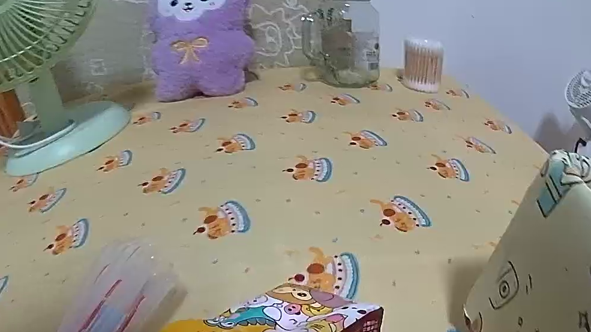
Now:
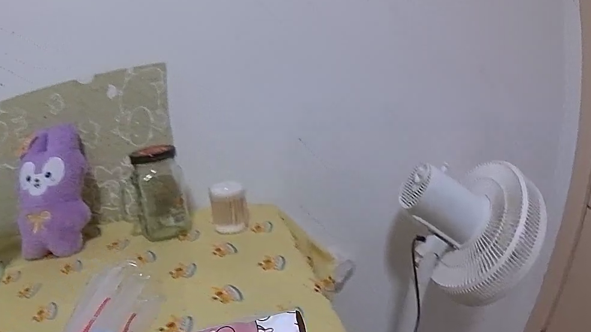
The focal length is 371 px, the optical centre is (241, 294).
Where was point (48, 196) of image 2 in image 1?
[205, 21]
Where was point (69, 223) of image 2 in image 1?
[232, 55]
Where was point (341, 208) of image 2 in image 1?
[503, 95]
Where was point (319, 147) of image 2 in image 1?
[490, 28]
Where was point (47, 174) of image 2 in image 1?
out of view
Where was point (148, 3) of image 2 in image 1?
out of view
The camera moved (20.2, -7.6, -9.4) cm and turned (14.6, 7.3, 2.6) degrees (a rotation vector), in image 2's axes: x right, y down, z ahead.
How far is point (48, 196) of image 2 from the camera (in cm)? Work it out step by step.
Match in image 1: (205, 21)
Lens distortion: too large to triangulate
Depth by eye ≈ 52.2 cm
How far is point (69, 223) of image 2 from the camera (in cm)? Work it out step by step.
Match in image 1: (232, 55)
Lens distortion: too large to triangulate
Depth by eye ≈ 54.5 cm
